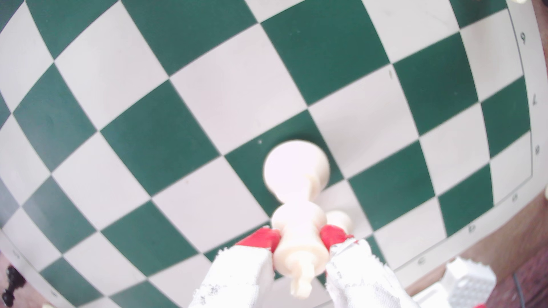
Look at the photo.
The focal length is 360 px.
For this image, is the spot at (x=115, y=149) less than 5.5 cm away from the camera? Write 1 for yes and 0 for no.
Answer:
0
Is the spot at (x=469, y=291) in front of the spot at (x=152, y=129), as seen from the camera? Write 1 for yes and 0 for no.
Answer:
0
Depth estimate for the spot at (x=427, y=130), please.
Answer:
About 14.0 cm
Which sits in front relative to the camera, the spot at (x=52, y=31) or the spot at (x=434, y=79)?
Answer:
The spot at (x=52, y=31)
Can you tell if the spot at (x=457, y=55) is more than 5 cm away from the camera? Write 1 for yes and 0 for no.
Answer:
1
